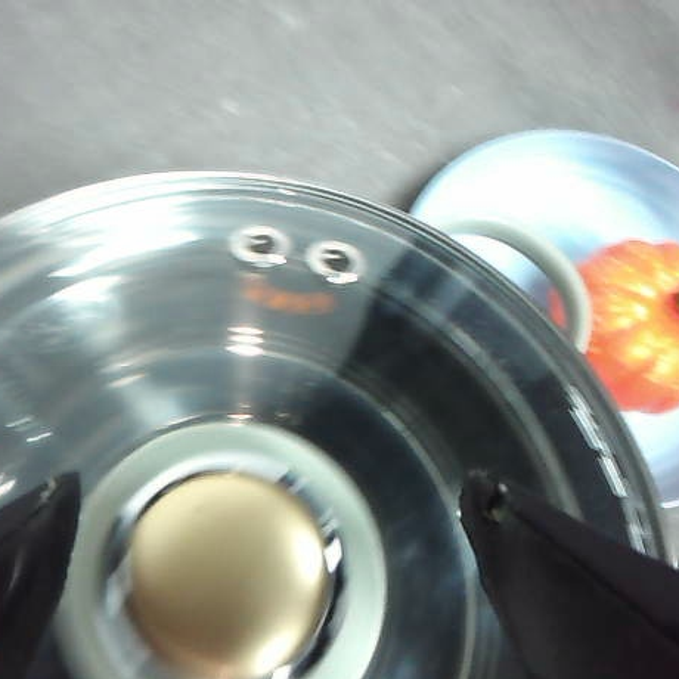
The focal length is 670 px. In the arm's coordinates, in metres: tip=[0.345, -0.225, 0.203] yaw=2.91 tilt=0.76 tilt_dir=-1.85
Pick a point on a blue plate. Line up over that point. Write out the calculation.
Blue plate: pixel (589, 191)
Going straight down, the gripper lands at: (273, 490)
Gap right in the image ~ 0.186 m
Gap up in the image ~ 0.205 m
Image right, in the arm's axes = (cos(yaw), sin(yaw)) = (cos(2.91), sin(2.91)) = (-0.973, 0.230)
Image up, in the arm's axes = (-sin(yaw), cos(yaw)) = (-0.230, -0.973)
Move = gap right * image right + gap up * image up = 0.186 * (-0.973, 0.230) + 0.205 * (-0.230, -0.973) = (-0.228, -0.157) m
Target = tip + move = (0.345, -0.225) + (-0.228, -0.157) = (0.117, -0.382) m
Distance to move = sqrt((-0.228)**2 + (-0.157)**2) = 0.277 m
Lined up before moving (within 0.02 m)? 0.277 >= 0.02, so no
